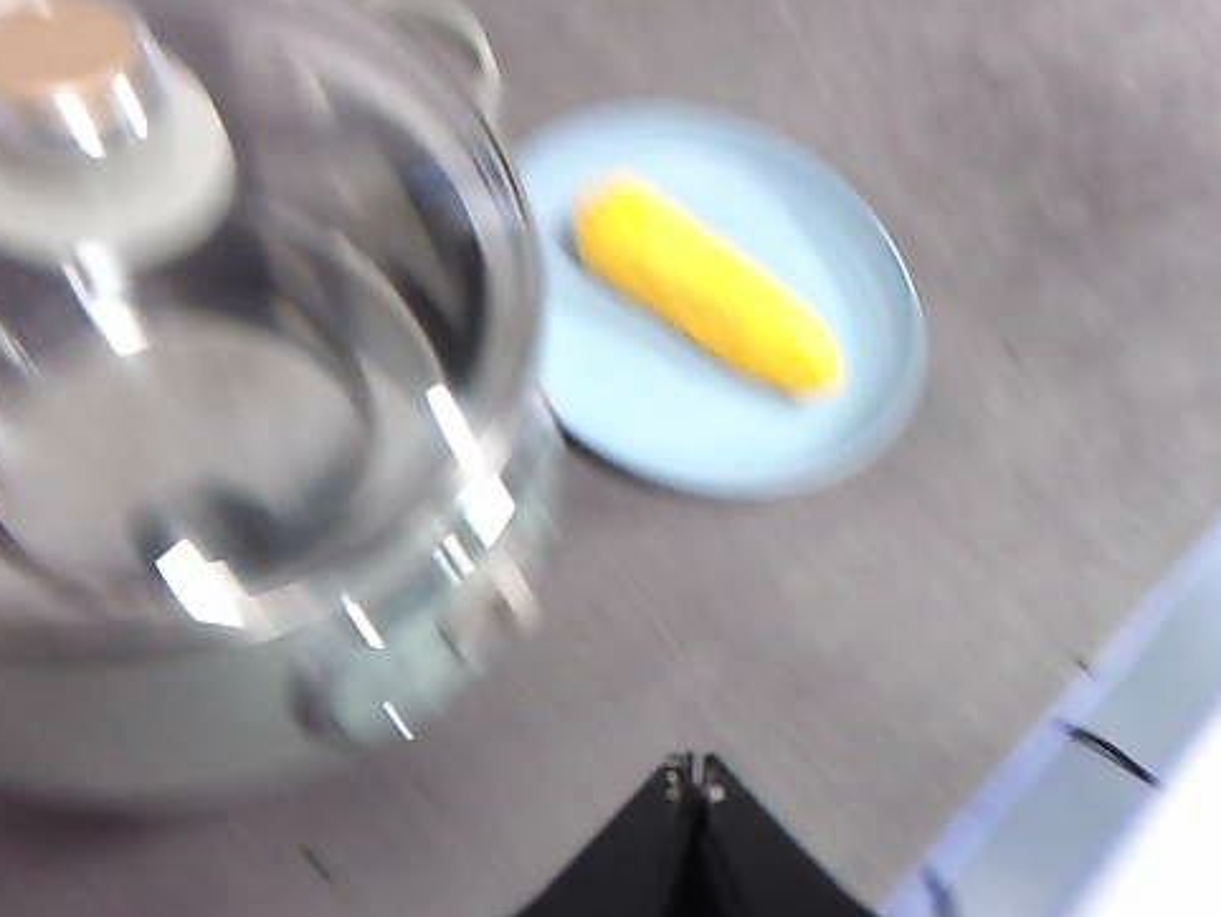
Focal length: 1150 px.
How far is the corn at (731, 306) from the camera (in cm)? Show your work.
True size: about 13.8 cm
Endpoints: (584, 201), (839, 383)
Size in pixels = sqrt((839 - 584)^2 + (383 - 201)^2) = 313 px
Distance from the camera = focal length * true size / size in pixels = 1150 * 13.8 / 313 = 50.7 cm
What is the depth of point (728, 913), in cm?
9.6
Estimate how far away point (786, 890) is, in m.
0.097
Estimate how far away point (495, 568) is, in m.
0.339
